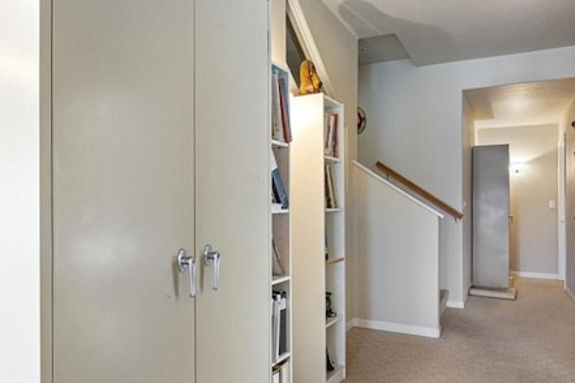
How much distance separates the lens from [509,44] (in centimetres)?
385

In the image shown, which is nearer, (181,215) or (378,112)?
(181,215)

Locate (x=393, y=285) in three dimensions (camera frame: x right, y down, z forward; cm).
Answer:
(89, 80, 346)

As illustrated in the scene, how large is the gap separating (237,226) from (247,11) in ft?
2.05

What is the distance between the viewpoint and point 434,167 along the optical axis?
4375 millimetres

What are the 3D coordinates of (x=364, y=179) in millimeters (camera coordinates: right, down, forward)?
(660, -101, 3577)

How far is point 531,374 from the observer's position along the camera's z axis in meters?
2.51

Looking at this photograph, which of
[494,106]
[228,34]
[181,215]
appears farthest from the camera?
[494,106]

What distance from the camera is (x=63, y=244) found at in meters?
0.70

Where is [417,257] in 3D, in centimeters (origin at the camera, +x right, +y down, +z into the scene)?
(106, 54, 335)

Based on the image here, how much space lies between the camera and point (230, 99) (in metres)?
1.17

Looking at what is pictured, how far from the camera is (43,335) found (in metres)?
0.67

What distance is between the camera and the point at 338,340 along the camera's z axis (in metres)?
2.47

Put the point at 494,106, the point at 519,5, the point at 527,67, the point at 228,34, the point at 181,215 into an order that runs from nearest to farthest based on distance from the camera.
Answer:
the point at 181,215
the point at 228,34
the point at 519,5
the point at 527,67
the point at 494,106

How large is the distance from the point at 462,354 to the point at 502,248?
8.06 ft

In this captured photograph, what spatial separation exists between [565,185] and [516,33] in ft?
7.74

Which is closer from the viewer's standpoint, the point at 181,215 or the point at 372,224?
the point at 181,215

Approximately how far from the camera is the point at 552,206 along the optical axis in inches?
235

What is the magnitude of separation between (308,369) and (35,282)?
6.23 ft

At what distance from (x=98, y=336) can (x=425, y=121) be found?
13.8 feet

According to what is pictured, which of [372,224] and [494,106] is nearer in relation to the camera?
[372,224]

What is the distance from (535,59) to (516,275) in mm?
3442

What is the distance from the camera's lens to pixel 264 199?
1.32 metres
